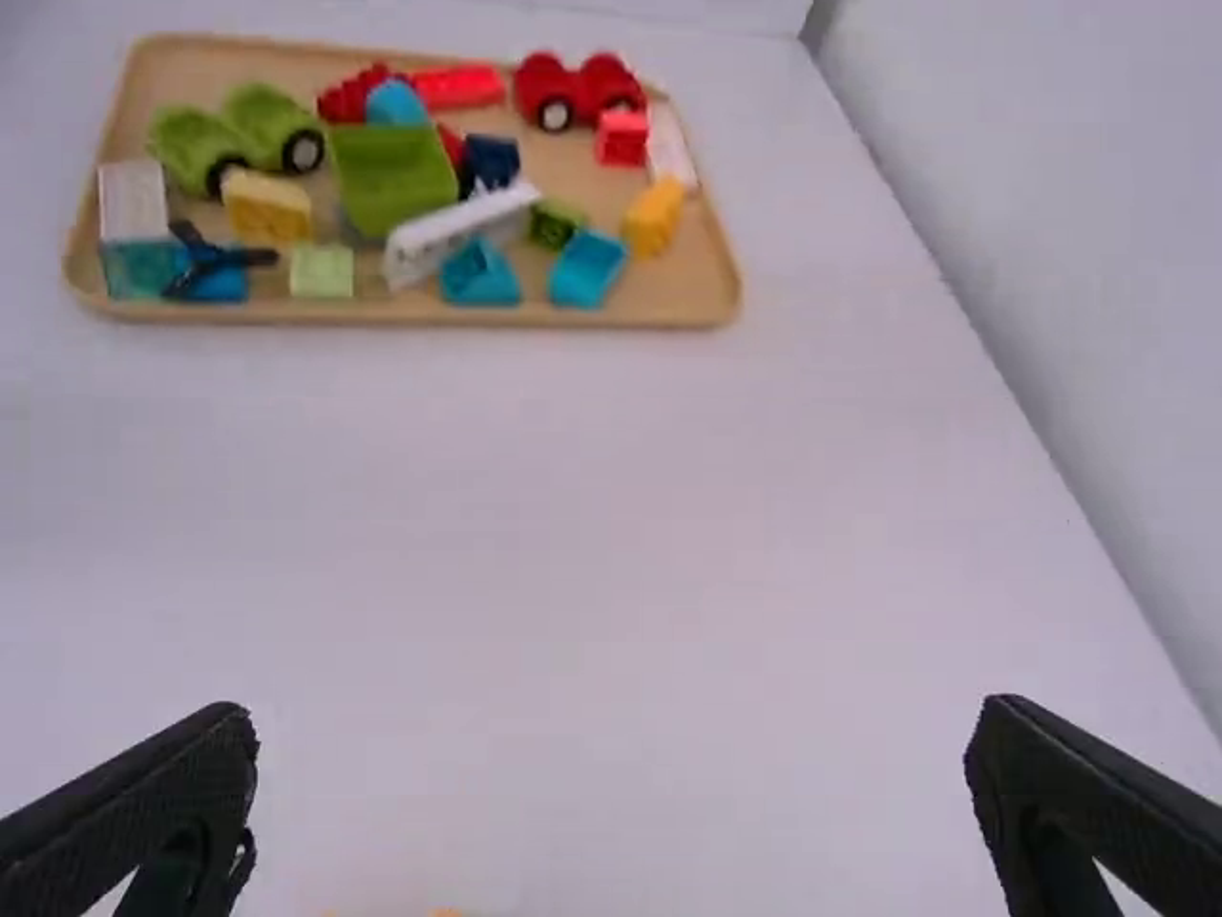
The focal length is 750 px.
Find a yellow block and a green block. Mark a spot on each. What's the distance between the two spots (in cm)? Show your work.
Yellow block: pixel (652, 220), depth ≈ 46.3 cm
Green block: pixel (554, 220), depth ≈ 45.7 cm
Offset across the image ≈ 6.0 cm
Depth offset = 46.3 − 45.7 = 0.6 cm
Straight-line distance = √(offset across the image² + depth offset²) = √(6.0² + 0.6²) = 6.0 cm
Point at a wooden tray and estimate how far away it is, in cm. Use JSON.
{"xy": [690, 287], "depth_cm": 48.2}
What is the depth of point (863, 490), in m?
0.42
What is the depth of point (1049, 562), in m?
0.42
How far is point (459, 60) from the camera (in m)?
0.56
